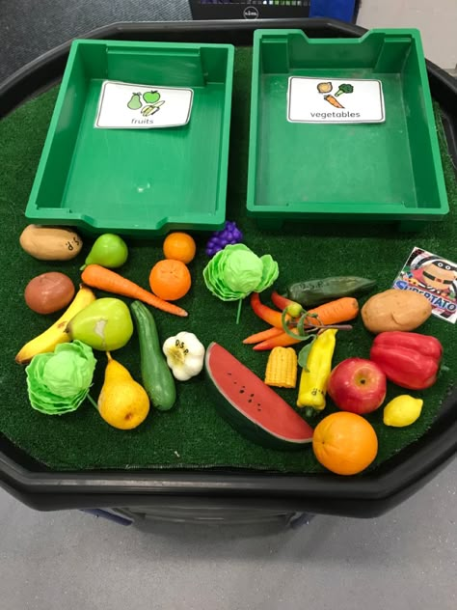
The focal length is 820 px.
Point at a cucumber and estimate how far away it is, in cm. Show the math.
Position in the image: (153, 360)
Endpoints: (138, 301), (166, 410)
Size in the image = √((166 - 138)² + (410 - 301)²) = 113 px
Physical size ≈ 16.0 cm
Distance from the camera = focal length · physical size / size in the image = 820 · 16.0 / 113 = 116.1 cm
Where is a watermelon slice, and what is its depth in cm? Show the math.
Position in the image: (253, 403)
Endpoints: (205, 358), (301, 448)
Size in the image = √((301 - 205)² + (448 - 358)²) = 132 px
Physical size ≈ 18.1 cm
Distance from the camera = focal length · physical size / size in the image = 820 · 18.1 / 132 = 112.4 cm
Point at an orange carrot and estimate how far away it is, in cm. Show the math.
Position in the image: (125, 288)
Endpoints: (84, 270), (187, 314)
Size in the image = √((187 - 84)² + (314 - 270)²) = 112 px
Physical size ≈ 16.8 cm
Distance from the camera = focal length · physical size / size in the image = 820 · 16.8 / 112 = 123.0 cm
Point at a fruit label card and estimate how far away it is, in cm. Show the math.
Position in the image: (142, 106)
Endpoints: (98, 106), (191, 106)
Size in the image = 191 - 98 = 93 px
Physical size ≈ 15.8 cm
Distance from the camera = focal length · physical size / size in the image = 820 · 15.8 / 93 = 139.3 cm
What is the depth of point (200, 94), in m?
1.42
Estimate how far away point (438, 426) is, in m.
1.14
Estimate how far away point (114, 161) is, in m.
1.36
